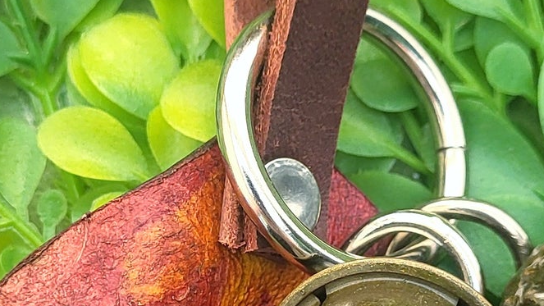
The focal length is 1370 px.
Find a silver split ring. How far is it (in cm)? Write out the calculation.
Location: (258, 171)
Edge pixels: (220, 131), (464, 164)
Size in pixels = sqrt((464 - 220)^2 + (164 - 131)^2) = 246 px
Actual size ≈ 3.2 cm
Distance = focal length * actual size / size in pixels = 1370 * 3.2 / 246 = 17.8 cm
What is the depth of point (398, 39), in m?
0.191
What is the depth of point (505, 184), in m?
0.191
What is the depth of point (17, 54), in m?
0.198
